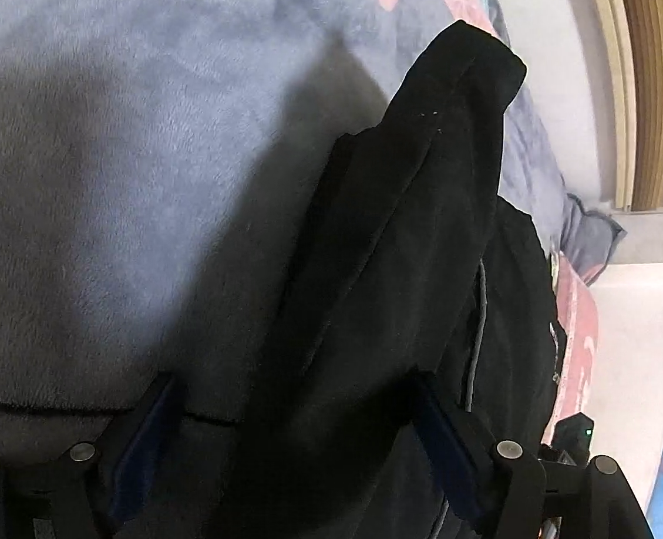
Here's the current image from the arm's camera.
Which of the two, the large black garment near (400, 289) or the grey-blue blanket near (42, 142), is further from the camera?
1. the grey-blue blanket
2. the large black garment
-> 2
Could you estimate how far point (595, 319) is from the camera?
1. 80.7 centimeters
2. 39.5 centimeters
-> 1
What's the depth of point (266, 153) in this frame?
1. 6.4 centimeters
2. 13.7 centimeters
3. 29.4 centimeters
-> 2
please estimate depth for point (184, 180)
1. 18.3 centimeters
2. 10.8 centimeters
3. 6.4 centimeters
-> 2
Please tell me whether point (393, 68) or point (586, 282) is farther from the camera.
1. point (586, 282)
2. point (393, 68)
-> 1
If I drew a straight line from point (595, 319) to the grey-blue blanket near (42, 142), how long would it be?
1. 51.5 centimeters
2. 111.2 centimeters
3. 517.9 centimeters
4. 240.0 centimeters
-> 2
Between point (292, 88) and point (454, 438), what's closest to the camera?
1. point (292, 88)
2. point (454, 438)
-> 2
